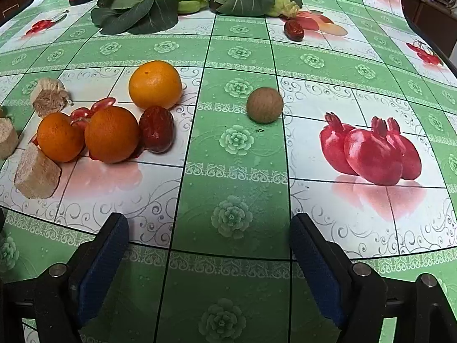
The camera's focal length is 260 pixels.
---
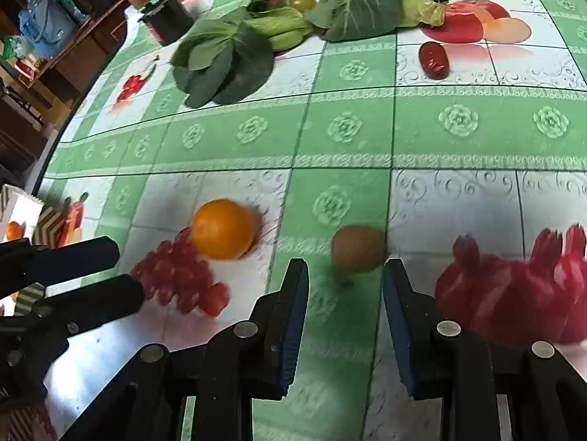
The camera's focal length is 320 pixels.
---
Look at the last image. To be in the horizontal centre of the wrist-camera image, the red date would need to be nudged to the left.
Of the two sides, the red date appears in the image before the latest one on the left.
